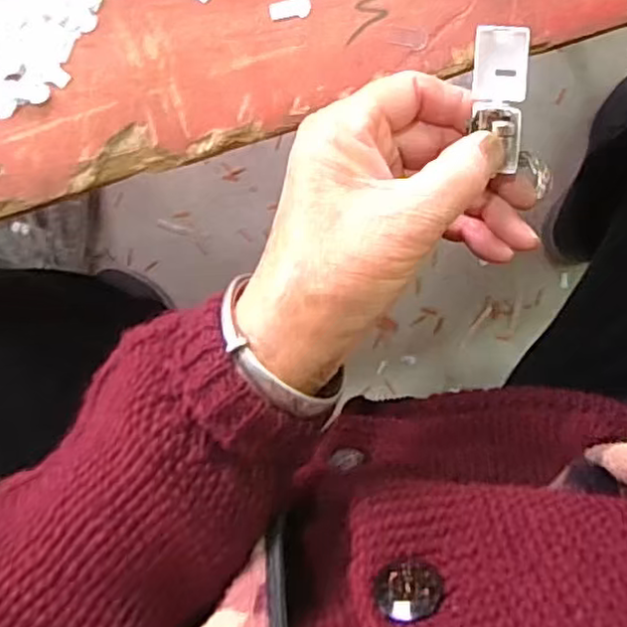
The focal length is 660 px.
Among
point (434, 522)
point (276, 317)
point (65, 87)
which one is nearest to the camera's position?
point (276, 317)

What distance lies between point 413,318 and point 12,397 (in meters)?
0.480

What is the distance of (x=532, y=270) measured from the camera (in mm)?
789

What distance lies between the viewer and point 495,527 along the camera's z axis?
0.236 metres

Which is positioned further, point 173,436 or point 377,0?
point 377,0

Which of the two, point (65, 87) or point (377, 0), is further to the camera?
point (65, 87)

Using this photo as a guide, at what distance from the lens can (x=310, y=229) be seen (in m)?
0.223

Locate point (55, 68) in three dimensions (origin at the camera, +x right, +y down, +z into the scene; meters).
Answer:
(-0.115, -0.112, 0.287)

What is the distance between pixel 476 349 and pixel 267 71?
598 mm

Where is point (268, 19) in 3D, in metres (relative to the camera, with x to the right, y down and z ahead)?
(-0.020, -0.128, 0.265)

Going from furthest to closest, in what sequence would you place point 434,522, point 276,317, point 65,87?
point 65,87 > point 434,522 > point 276,317

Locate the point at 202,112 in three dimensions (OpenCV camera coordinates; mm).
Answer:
(-48, -90, 278)

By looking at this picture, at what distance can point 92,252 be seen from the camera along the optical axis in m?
0.894

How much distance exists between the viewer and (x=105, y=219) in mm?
883

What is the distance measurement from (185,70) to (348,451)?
0.654ft

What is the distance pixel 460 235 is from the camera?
261 millimetres

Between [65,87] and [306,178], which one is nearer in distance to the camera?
[306,178]

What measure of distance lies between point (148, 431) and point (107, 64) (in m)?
0.159

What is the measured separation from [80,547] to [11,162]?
6.36 inches

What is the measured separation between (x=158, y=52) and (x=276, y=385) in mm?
155

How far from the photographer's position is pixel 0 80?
292mm

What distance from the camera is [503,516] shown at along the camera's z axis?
9.35 inches

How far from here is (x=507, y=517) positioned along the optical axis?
0.237 metres
